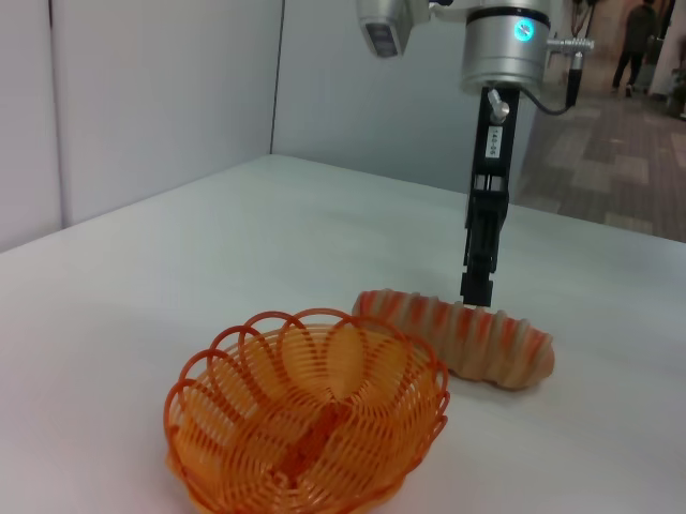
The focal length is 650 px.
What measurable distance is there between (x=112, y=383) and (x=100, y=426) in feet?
0.130

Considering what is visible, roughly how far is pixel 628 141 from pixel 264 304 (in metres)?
3.447

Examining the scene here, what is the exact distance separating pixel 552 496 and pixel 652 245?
17.92 inches

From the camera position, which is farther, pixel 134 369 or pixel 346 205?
pixel 346 205

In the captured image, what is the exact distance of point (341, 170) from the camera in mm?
855

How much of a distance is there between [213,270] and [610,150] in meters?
3.125

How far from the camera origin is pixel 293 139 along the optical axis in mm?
881

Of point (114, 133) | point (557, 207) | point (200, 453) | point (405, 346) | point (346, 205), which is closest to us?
point (200, 453)

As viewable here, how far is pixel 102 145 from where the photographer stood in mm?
593

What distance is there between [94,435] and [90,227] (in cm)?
29.4

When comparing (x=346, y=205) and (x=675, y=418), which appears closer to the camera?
(x=675, y=418)

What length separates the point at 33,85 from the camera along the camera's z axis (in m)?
0.508

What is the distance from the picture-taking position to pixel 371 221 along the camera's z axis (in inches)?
27.00

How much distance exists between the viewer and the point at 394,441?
33.5 centimetres

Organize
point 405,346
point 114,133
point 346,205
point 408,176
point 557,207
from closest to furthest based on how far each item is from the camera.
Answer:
1. point 405,346
2. point 114,133
3. point 346,205
4. point 408,176
5. point 557,207

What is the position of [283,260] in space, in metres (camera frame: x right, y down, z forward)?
(-0.046, 0.001, 0.569)

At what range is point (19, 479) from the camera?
0.307 meters

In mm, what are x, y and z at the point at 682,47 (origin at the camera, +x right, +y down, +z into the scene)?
(1993, -1226, 3789)

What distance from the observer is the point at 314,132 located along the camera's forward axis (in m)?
0.870

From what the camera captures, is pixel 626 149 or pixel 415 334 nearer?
pixel 415 334

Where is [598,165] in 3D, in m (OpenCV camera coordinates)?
(1.174, -0.425, 2.944)

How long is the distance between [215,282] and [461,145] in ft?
1.429

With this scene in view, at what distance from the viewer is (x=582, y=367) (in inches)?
17.89
